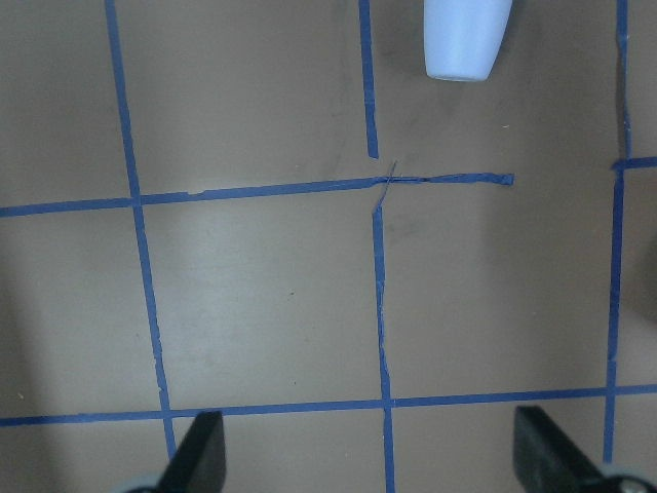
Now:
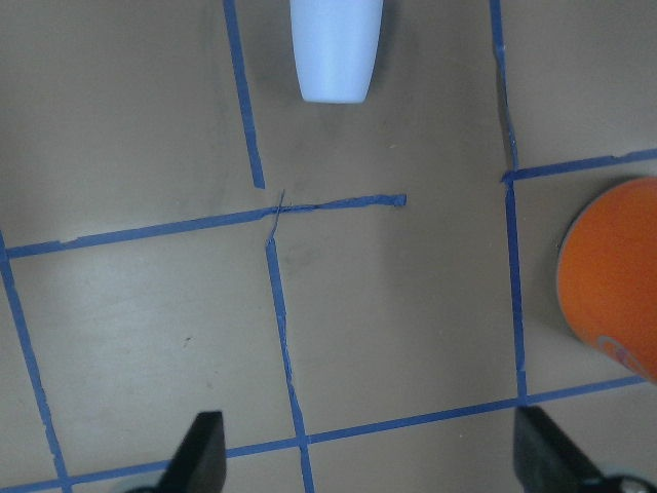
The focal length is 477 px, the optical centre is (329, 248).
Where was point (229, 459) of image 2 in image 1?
[314, 412]
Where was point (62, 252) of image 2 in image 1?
[189, 202]
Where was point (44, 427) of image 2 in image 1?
[155, 362]
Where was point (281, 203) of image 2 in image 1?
[392, 174]
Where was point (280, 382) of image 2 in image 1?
[372, 345]
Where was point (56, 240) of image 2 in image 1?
[185, 192]
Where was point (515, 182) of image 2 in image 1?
[626, 171]
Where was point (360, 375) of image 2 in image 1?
[450, 347]
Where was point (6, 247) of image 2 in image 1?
[141, 193]
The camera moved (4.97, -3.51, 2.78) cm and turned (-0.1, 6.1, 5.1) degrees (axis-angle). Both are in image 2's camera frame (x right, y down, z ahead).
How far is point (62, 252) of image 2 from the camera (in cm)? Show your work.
Match in image 1: (189, 202)
Lens distortion: small
Without the rotation = (189, 202) rotated by (0.1, -6.1, -5.1) degrees = (128, 215)
Disparity in x = 128 - 62 = 66 px
Pixels from centre = 128 - 329 = -201 px
Depth = (focal length * move right - pixels from centre * move ahead) / disparity = (477 * 4.97 - (-201) * 2.78) / 66 = (2370.69 - (-558.78)) / 66 = 2929.47 / 66 = 44.4 cm
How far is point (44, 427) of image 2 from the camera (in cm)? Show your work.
Match in image 1: (155, 362)
Lens distortion: small
Without the rotation = (155, 362) rotated by (0.1, -6.1, -5.1) degrees = (107, 384)
Disparity in x = 107 - 44 = 63 px
Pixels from centre = 107 - 329 = -222 px
Depth = (focal length * move right - pixels from centre * move ahead) / disparity = (477 * 4.97 - (-222) * 2.78) / 63 = (2370.69 - (-617.16)) / 63 = 2987.85 / 63 = 47.4 cm
